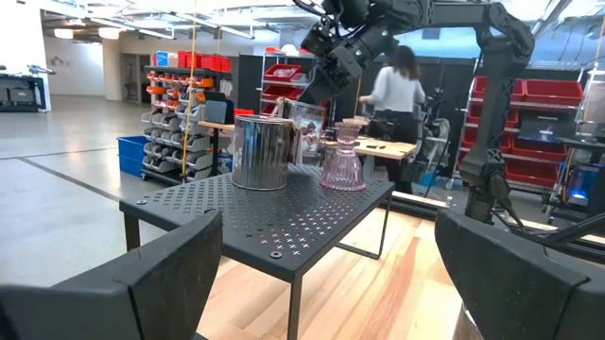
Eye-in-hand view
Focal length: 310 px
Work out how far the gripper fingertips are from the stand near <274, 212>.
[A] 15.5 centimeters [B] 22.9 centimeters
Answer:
B
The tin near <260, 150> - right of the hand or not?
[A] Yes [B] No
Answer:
B
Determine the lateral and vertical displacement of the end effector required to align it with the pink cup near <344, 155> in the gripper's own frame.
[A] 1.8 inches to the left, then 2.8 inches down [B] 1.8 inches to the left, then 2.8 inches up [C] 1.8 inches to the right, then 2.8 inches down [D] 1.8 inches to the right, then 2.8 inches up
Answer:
C
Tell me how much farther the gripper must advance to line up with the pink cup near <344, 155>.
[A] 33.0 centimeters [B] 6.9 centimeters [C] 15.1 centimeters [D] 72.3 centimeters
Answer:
A
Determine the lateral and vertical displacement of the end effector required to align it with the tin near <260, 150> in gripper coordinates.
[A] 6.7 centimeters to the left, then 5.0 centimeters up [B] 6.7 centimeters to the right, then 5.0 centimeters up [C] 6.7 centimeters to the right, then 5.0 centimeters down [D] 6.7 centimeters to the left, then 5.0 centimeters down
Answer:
D
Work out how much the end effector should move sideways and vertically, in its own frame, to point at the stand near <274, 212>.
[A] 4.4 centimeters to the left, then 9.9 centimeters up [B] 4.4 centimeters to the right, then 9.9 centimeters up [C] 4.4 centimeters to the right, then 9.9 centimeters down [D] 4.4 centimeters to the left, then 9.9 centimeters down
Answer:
D
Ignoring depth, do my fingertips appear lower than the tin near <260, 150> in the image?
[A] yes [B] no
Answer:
A
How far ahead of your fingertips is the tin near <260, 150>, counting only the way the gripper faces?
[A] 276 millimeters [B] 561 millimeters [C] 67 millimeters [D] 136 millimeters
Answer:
A
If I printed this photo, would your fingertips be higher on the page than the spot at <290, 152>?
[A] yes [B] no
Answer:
B
